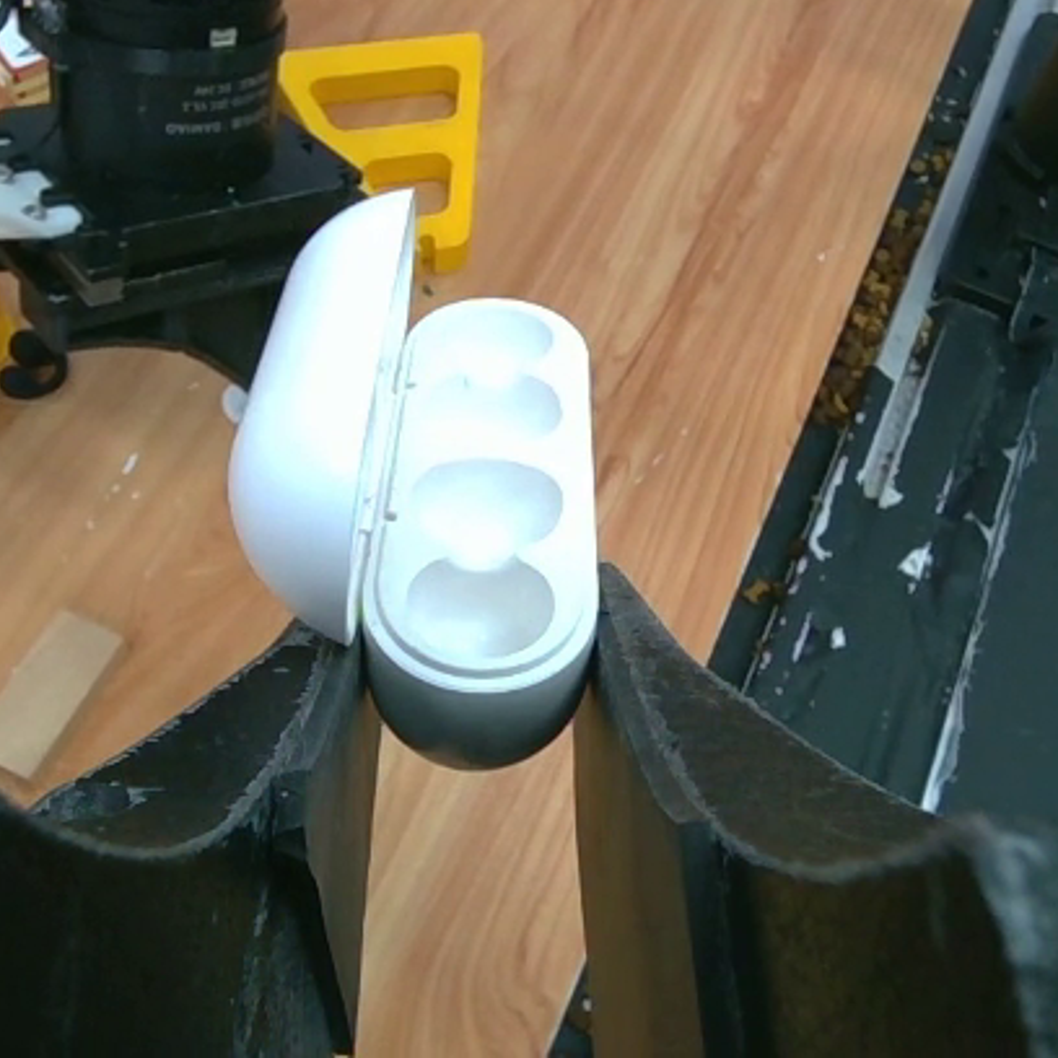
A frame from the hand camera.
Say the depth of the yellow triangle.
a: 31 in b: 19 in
b: 19 in
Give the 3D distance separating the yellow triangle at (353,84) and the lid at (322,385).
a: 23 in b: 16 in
b: 16 in
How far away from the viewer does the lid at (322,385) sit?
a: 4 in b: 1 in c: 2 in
a: 4 in
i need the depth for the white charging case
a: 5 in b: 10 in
a: 5 in
